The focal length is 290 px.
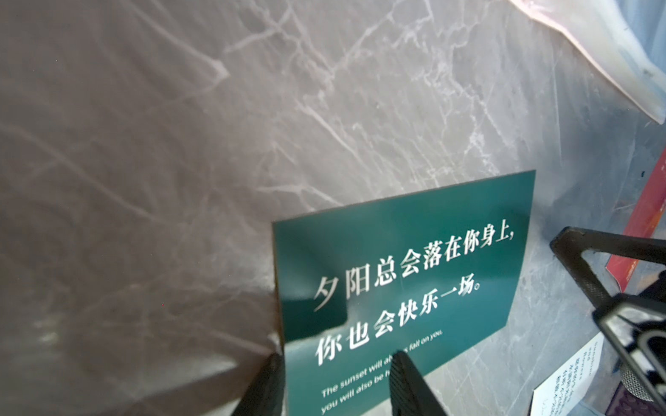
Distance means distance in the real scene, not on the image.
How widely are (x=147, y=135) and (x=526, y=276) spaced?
0.671ft

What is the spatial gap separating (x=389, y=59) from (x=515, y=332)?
0.189 m

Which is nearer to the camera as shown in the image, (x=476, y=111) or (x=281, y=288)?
(x=281, y=288)

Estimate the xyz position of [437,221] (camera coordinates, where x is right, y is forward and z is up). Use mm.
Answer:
(44, 119, -5)

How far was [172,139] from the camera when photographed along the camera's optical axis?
0.219 feet

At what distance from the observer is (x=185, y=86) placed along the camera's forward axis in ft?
0.214

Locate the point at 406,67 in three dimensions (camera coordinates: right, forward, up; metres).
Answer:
(0.024, 0.093, 0.043)

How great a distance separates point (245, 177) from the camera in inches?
3.03

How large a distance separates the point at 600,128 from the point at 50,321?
26.6cm

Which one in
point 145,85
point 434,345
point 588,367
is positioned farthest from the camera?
point 588,367

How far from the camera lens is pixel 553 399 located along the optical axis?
0.266 metres

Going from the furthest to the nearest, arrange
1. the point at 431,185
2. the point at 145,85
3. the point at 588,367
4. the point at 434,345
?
the point at 588,367 → the point at 434,345 → the point at 431,185 → the point at 145,85

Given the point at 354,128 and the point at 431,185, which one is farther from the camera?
the point at 431,185

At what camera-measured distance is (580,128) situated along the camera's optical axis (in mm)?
162

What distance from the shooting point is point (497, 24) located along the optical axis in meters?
0.108

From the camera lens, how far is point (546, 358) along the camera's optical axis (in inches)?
9.09

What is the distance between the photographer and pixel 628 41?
124 mm

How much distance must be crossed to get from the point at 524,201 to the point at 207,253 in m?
0.156

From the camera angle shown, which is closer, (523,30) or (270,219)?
(270,219)

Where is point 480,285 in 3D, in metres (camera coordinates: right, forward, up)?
(0.078, 0.149, -0.038)

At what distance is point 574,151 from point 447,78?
12.1cm

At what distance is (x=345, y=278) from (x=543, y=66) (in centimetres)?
12.9

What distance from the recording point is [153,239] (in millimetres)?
70
